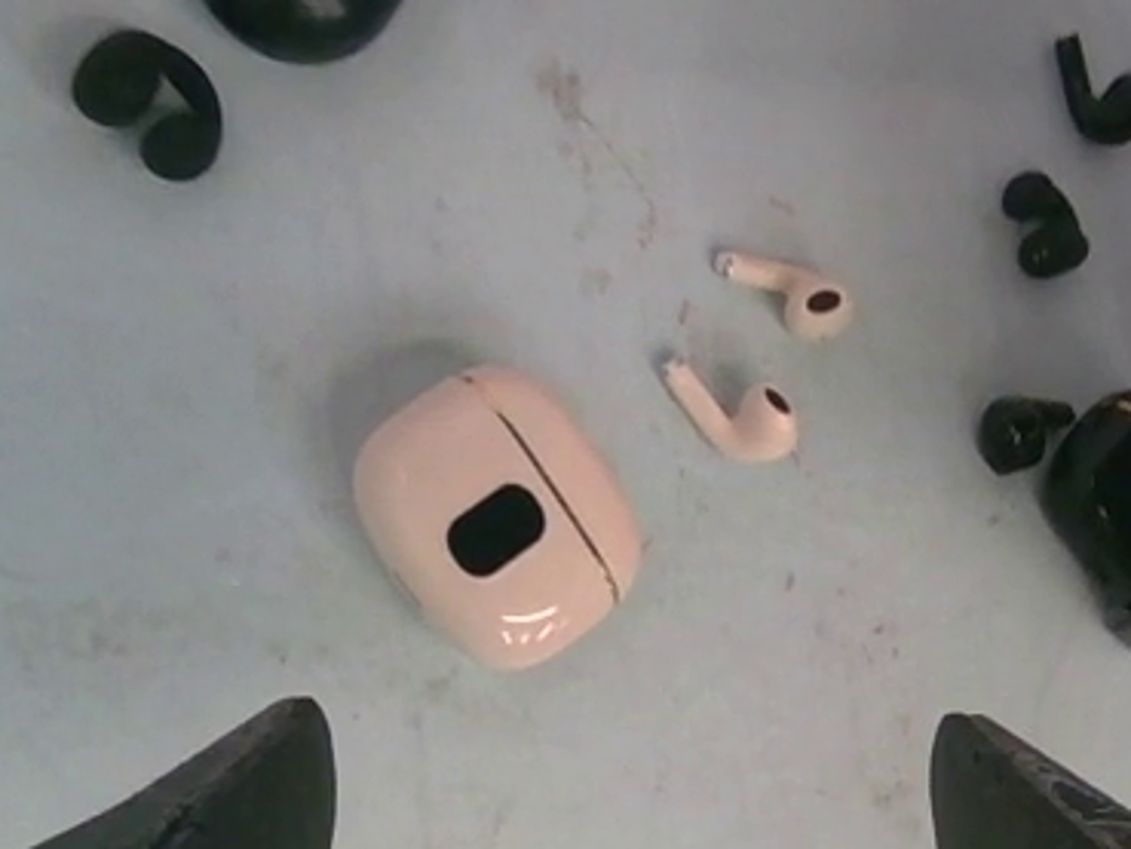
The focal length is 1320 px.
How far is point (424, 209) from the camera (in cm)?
26.0
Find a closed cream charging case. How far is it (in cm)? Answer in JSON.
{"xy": [498, 513], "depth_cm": 23.7}
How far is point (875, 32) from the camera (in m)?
0.311
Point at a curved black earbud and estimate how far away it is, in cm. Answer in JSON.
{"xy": [124, 72], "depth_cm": 22.5}
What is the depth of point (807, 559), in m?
0.294
